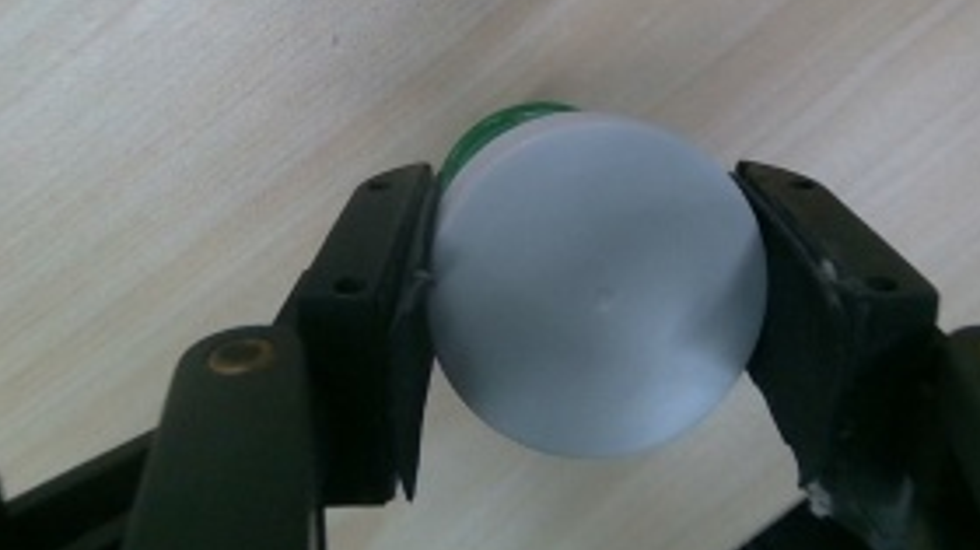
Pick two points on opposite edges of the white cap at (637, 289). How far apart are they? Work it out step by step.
Actual size ≈ 3.9 cm
Endpoints: (430, 263), (764, 305)
Size in the image = √((764 - 430)² + (305 - 263)²) = 337 px
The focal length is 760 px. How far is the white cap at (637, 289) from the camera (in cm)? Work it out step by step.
Depth = focal length × actual size / size in the image = 760 × 3.9 / 337 = 8.8 cm
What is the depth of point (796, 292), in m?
0.082
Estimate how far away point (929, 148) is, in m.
0.182
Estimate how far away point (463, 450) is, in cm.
18.3
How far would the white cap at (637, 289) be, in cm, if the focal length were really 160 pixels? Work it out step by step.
Depth = focal length × actual size / size in the image = 160 × 3.9 / 337 = 1.9 cm
